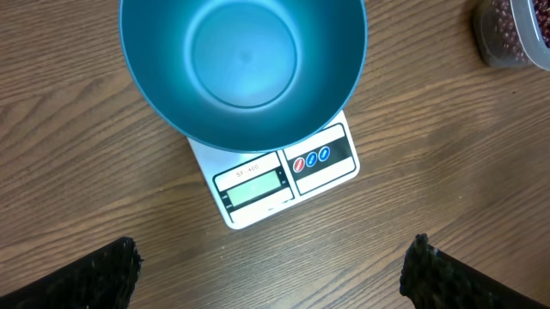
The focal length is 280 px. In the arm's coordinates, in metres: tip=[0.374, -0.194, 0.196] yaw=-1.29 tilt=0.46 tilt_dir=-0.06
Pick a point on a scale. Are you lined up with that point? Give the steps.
Scale: pixel (260, 183)
Where the gripper would land: (244, 185)
Error right in the picture ≈ 0.016 m
Error up in the picture ≈ 0.003 m
Picture right, in the arm's axes = (cos(yaw), sin(yaw)) = (cos(-1.29), sin(-1.29)) = (0.277, -0.961)
Picture up, in the arm's axes = (-sin(yaw), cos(yaw)) = (0.961, 0.277)
Move = error right × picture right + error up × picture up = 0.016 × (0.277, -0.961) + 0.003 × (0.961, 0.277) = (0.007, -0.015) m
New position = tip + move = (0.374, -0.194) + (0.007, -0.015) = (0.381, -0.209) m
Distance to move = √(0.007² + (-0.015)²) = 0.017 m
Lined up (within 0.02 m)? 0.017 < 0.02, so yes
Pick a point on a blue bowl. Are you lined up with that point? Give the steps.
Blue bowl: pixel (245, 65)
Where the gripper would land: (244, 185)
Error right in the picture ≈ -0.001 m
Error up in the picture ≈ 0.111 m
Picture right, in the arm's axes = (cos(yaw), sin(yaw)) = (cos(-1.29), sin(-1.29)) = (0.277, -0.961)
Picture up, in the arm's axes = (-sin(yaw), cos(yaw)) = (0.961, 0.277)
Move = error right × picture right + error up × picture up = -0.001 × (0.277, -0.961) + 0.111 × (0.961, 0.277) = (0.106, 0.032) m
New position = tip + move = (0.374, -0.194) + (0.106, 0.032) = (0.480, -0.162) m
Distance to move = √(0.106² + 0.032²) = 0.111 m
Lined up (within 0.02 m)? 0.111 ≥ 0.02, so no
